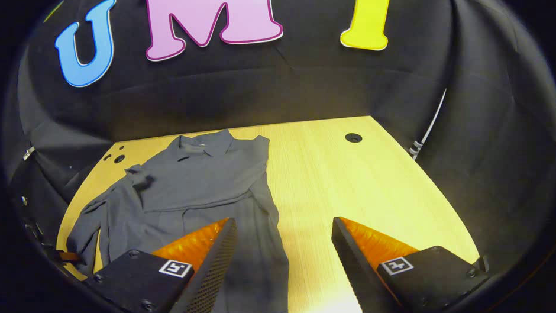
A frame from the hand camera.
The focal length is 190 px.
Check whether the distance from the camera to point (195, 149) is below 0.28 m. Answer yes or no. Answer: No.
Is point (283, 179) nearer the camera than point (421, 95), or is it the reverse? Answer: Point (283, 179).
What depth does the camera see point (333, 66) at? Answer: 0.464 m.
